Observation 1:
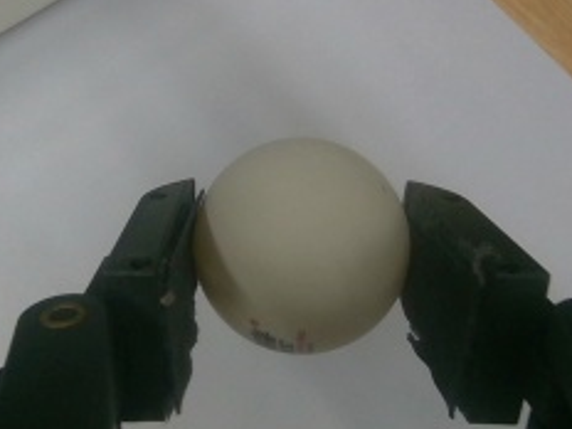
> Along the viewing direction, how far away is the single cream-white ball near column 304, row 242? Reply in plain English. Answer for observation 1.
The depth is 8.7 centimetres.
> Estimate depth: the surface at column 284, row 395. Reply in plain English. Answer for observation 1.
It's roughly 24.4 centimetres from the lens.
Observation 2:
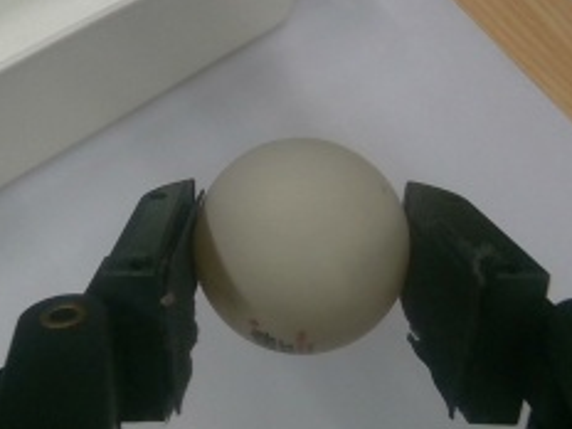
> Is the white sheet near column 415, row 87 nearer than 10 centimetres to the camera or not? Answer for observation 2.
no
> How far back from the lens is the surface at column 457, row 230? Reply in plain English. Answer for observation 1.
Roughly 8.7 centimetres.
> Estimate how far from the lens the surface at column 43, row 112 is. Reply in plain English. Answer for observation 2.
Approximately 22.0 centimetres.
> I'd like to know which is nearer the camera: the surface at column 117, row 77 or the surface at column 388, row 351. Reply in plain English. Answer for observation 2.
I'd say the surface at column 117, row 77.
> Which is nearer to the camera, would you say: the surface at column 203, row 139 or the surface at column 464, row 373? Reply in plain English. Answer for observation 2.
It's the surface at column 464, row 373.
